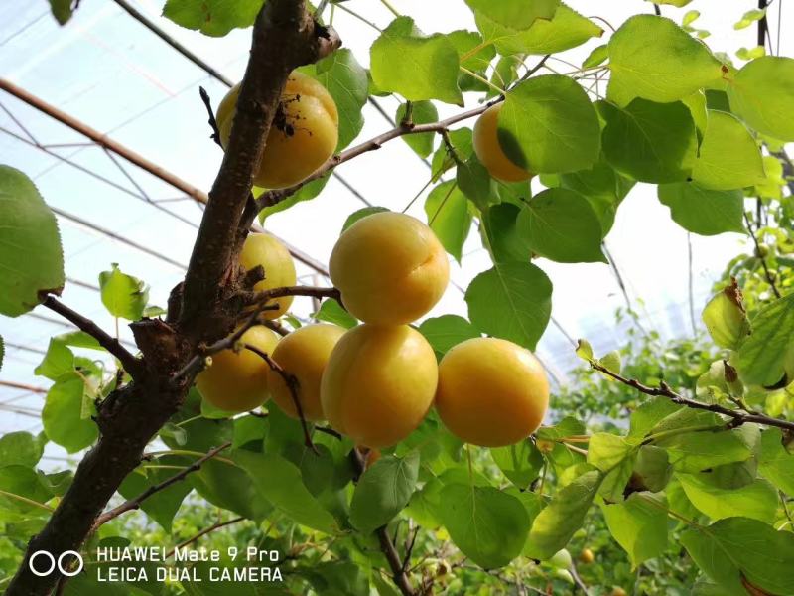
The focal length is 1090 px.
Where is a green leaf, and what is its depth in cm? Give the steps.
Location: (658, 62)
Endpoints: (609, 57), (721, 68)
Apparent span = sqrt((721 - 609)^2 + (68 - 57)^2) = 113 px
Actual span: about 4.7 cm
Distance = focal length * actual span / apparent span = 1090 * 4.7 / 113 = 45.3 cm
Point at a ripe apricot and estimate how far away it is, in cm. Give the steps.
Location: (379, 383)
Endpoints: (349, 436), (410, 327)
Apparent span = sqrt((410 - 349)^2 + (436 - 327)^2) = 125 px
Actual span: about 5.2 cm
Distance = focal length * actual span / apparent span = 1090 * 5.2 / 125 = 45.3 cm
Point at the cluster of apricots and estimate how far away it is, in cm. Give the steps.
Location: (387, 306)
Endpoints: (229, 94), (473, 443)
Apparent span = sqrt((473 - 229)^2 + (443 - 94)^2) = 426 px
Actual span: about 18.0 cm
Distance = focal length * actual span / apparent span = 1090 * 18.0 / 426 = 46.1 cm
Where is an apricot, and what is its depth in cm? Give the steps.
Location: (291, 131)
Endpoints: (254, 173), (333, 101)
Apparent span = sqrt((333 - 254)^2 + (173 - 101)^2) = 107 px
Actual span: about 4.3 cm
Distance = focal length * actual span / apparent span = 1090 * 4.3 / 107 = 43.8 cm
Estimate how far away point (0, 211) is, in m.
0.381
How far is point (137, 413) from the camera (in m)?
0.427
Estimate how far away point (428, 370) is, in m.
0.464
